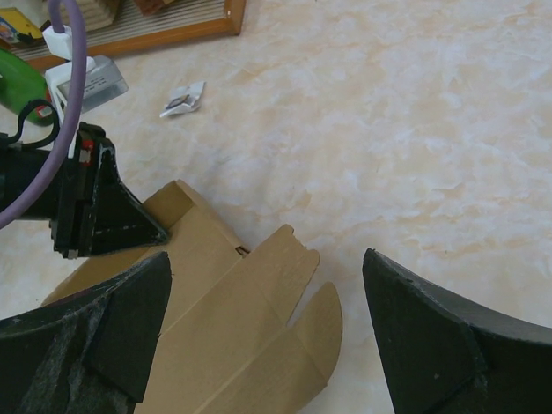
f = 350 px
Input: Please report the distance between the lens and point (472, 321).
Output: 3.0 in
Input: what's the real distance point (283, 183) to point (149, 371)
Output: 10.7 in
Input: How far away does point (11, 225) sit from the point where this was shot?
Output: 18.1 in
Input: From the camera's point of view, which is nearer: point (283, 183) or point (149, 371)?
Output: Point (149, 371)
